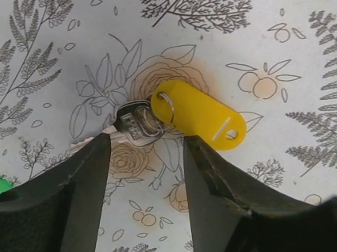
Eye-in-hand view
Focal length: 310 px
How much more forward travel do the fingers need to be level with the yellow-headed key at (198, 113)?
Answer: 0.7cm from the fingertips.
For the next grasp on the yellow-headed key at (198, 113), shift left or shift right?
Answer: Right, as far as I can tell.
